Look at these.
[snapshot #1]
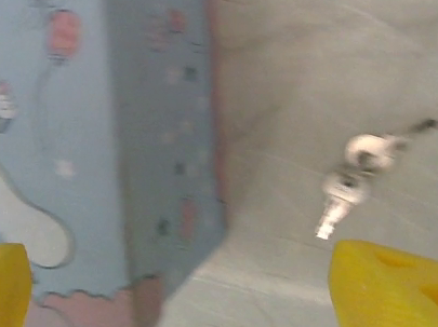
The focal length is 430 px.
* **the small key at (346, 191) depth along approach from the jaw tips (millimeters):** 58
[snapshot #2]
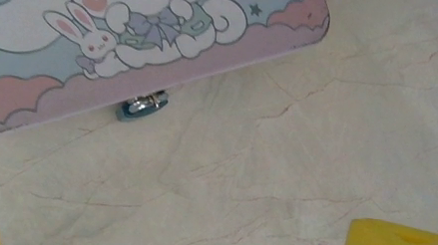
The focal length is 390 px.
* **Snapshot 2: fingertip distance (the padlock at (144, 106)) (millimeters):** 123
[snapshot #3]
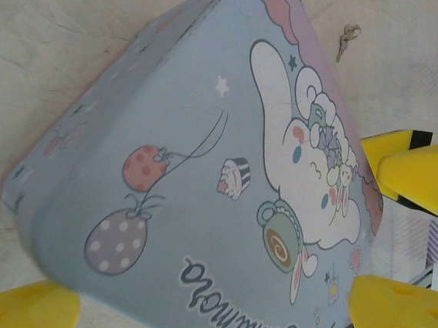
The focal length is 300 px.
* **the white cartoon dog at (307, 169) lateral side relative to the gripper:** right
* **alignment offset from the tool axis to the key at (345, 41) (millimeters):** right by 131, up by 63
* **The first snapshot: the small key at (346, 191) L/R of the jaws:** right
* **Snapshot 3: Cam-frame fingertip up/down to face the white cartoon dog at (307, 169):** up
